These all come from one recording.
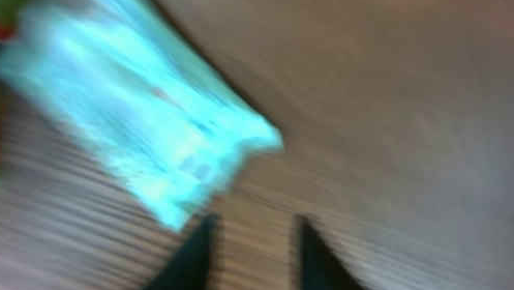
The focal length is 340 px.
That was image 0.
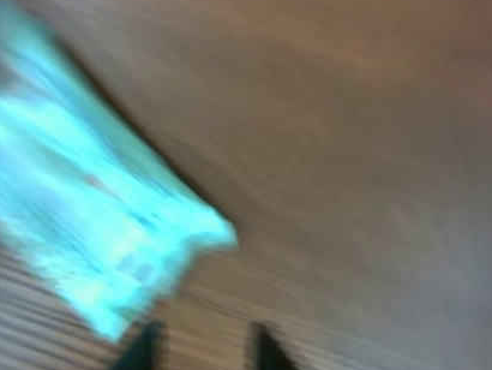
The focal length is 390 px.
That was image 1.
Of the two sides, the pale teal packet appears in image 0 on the left.
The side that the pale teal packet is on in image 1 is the left.
